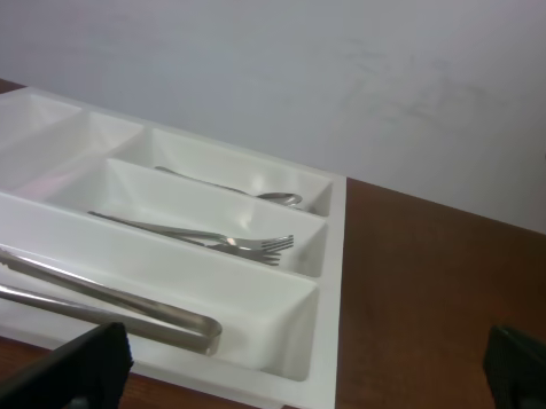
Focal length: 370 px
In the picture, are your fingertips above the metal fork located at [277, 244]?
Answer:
no
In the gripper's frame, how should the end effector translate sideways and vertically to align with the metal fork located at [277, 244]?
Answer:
left 1.1 inches and down 5.1 inches
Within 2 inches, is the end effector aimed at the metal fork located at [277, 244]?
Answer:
no
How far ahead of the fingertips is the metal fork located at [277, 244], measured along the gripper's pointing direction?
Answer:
10.5 inches
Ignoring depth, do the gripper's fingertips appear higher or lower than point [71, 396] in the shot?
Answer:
higher
